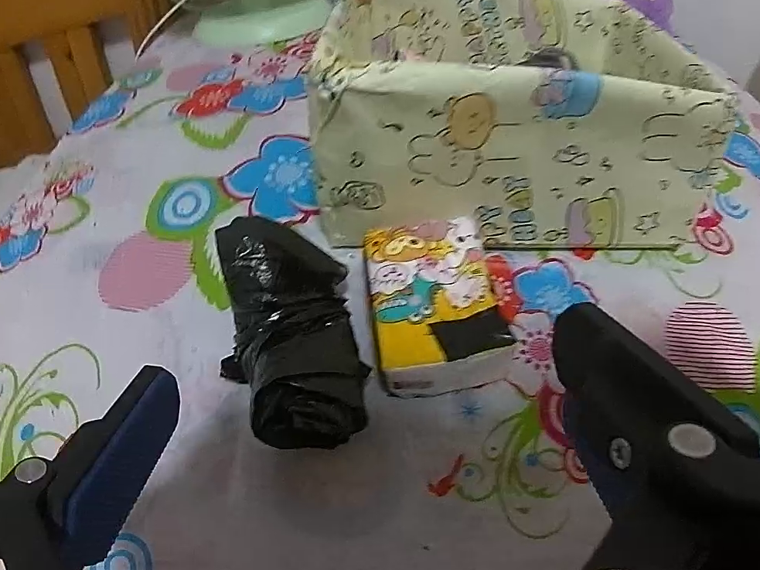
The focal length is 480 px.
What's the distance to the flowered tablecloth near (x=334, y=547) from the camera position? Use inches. I'd estimate 5.3 in.
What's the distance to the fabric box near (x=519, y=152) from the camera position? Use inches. I'd estimate 7.3 in.
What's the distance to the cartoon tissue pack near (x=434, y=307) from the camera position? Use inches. I'd estimate 7.0 in.
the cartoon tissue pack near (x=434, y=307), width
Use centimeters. The cartoon tissue pack near (x=434, y=307): about 4.9 cm.
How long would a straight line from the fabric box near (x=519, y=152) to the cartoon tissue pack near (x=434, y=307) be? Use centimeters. 7.2 cm
